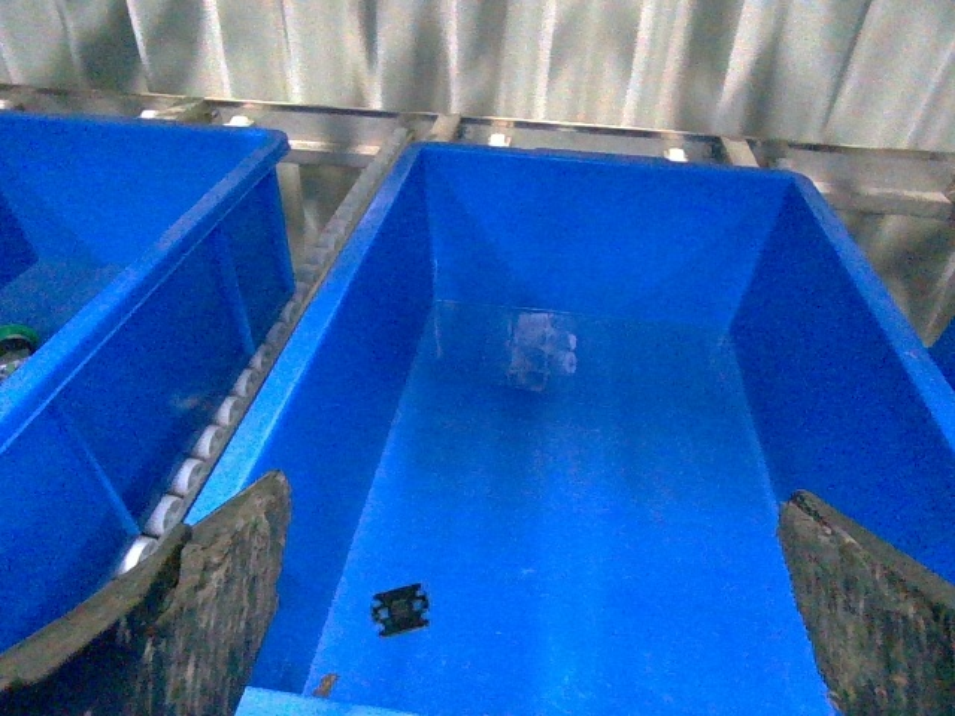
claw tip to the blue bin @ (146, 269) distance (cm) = 35.5
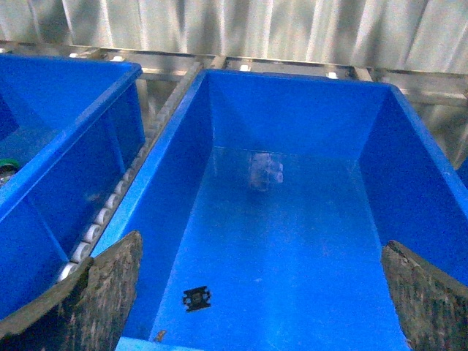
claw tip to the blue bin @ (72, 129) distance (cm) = 35.8
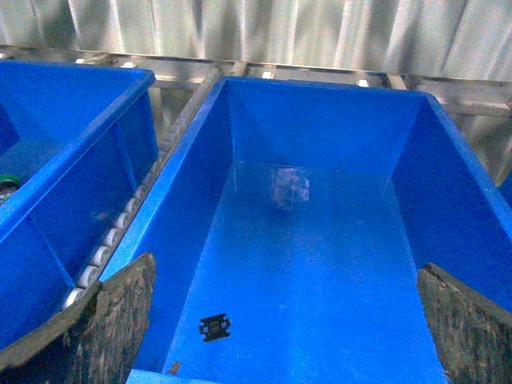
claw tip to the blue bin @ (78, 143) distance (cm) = 36.0
